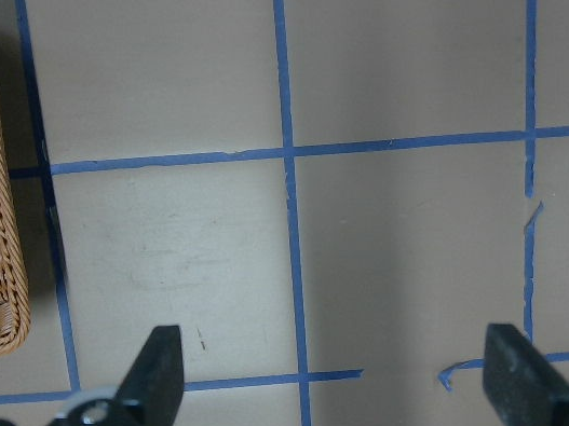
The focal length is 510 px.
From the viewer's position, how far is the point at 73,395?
1.746 ft

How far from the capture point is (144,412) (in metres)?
0.111

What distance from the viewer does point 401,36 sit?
1.554 feet

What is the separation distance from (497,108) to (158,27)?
33.2 cm

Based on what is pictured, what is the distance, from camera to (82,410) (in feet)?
0.324

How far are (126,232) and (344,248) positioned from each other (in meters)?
0.218

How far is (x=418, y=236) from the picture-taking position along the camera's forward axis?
0.507m

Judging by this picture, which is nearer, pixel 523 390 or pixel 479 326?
pixel 523 390

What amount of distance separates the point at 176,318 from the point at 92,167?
6.79 inches

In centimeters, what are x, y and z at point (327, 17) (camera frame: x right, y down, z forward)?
(4.0, -18.3, 47.1)

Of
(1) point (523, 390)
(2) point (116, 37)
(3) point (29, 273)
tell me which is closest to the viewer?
(1) point (523, 390)

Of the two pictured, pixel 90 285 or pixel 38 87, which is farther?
pixel 90 285

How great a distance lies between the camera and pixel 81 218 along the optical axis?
1.649 feet

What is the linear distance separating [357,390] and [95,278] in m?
0.296

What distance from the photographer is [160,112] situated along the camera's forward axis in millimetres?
486

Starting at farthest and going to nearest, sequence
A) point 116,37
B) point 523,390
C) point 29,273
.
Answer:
point 29,273
point 116,37
point 523,390

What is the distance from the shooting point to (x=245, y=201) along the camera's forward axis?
0.501 meters

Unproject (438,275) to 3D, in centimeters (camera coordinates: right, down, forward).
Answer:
(15.8, 6.4, 51.4)

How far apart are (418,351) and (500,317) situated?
9.2 centimetres

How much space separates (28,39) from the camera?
474mm

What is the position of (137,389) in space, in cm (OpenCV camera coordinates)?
(-3.2, 3.9, 11.1)

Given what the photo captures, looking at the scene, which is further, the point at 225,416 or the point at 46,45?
the point at 225,416

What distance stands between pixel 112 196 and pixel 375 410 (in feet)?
1.156
